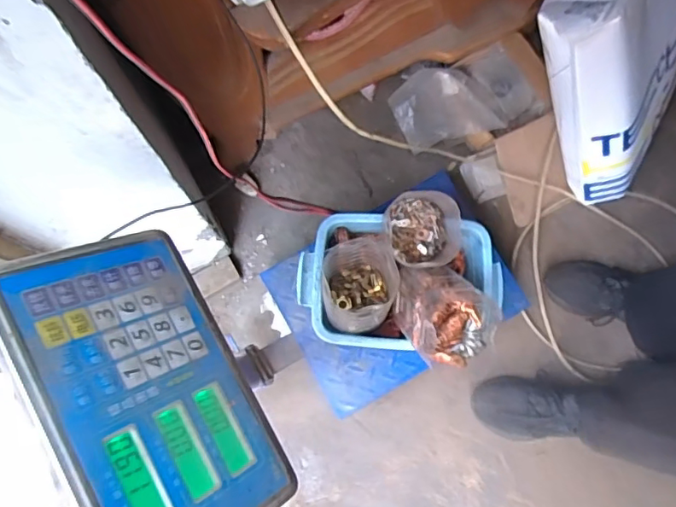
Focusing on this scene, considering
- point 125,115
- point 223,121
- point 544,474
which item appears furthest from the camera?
point 544,474

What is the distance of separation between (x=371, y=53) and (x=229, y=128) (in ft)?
0.894

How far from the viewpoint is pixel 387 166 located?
42.12 inches

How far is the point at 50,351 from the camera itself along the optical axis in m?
0.350

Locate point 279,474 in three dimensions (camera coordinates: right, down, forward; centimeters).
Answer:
(-4.4, 16.6, 40.9)

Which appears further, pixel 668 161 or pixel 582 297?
pixel 668 161

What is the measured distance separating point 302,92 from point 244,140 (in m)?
0.137

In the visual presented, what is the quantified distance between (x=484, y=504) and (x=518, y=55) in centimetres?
83.3

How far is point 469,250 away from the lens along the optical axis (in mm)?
831

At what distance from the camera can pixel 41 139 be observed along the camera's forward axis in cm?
43.3

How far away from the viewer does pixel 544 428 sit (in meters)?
0.926

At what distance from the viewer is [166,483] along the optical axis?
0.361m

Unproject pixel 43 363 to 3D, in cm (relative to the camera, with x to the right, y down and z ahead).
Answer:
(-18.7, 7.0, 34.5)

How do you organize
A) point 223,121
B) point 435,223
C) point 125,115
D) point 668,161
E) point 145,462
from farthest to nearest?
point 668,161 > point 223,121 > point 435,223 > point 125,115 > point 145,462

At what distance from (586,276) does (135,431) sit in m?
0.896

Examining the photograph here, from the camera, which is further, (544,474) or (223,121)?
(544,474)

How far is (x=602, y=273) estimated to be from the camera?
3.354ft

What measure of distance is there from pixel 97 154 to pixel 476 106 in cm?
72.0

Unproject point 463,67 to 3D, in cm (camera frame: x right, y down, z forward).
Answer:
(23.6, -35.2, 102.4)

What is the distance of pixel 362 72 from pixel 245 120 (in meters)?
0.220

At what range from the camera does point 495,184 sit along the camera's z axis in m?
1.018

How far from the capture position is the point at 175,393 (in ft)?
1.280
